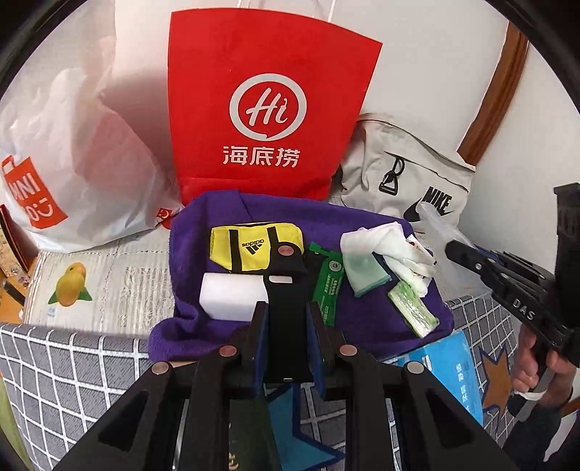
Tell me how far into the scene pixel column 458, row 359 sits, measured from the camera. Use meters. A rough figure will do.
0.18
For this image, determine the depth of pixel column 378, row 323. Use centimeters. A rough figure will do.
25
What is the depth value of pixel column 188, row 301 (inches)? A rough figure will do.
7
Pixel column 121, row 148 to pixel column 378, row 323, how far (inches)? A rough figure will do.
14
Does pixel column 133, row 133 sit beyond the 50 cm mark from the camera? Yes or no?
no
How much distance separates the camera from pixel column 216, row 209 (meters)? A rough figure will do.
0.28
